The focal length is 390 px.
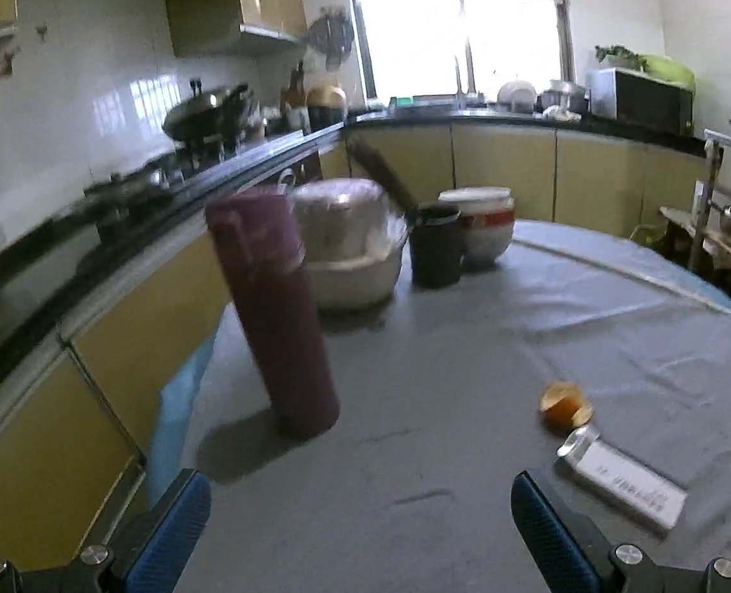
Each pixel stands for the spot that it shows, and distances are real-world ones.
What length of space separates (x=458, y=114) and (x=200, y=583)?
164.6 centimetres

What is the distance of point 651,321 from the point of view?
42.9 centimetres

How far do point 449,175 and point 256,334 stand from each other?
4.624 ft

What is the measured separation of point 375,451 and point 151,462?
0.747ft

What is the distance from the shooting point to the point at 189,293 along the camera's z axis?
0.599 metres

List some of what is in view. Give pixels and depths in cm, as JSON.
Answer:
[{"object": "round grey-clothed table", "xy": [423, 565], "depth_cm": 22.0}, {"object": "dark cup", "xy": [437, 244], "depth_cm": 53.4}, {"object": "purple flask", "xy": [277, 311], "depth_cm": 28.2}, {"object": "white-and-red pot", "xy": [480, 222], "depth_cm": 54.4}, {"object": "covered bowl", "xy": [350, 247], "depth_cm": 47.1}, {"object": "flat white carton", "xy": [623, 482], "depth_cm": 23.2}]

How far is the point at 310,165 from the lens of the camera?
45.58 inches

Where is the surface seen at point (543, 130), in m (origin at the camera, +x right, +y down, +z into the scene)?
(0.700, -0.692, 1.354)

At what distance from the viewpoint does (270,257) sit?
25.9cm

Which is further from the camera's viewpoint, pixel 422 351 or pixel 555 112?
pixel 555 112

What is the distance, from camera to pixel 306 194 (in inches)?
19.06

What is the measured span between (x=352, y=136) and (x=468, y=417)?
56.50 inches

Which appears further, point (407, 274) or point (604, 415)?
point (407, 274)

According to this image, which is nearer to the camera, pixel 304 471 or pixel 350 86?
pixel 304 471

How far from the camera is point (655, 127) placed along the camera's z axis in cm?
131.6

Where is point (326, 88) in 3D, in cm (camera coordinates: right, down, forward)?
(-18.6, -104.8, 174.2)

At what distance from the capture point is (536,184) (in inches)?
57.53

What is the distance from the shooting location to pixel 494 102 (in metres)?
1.477
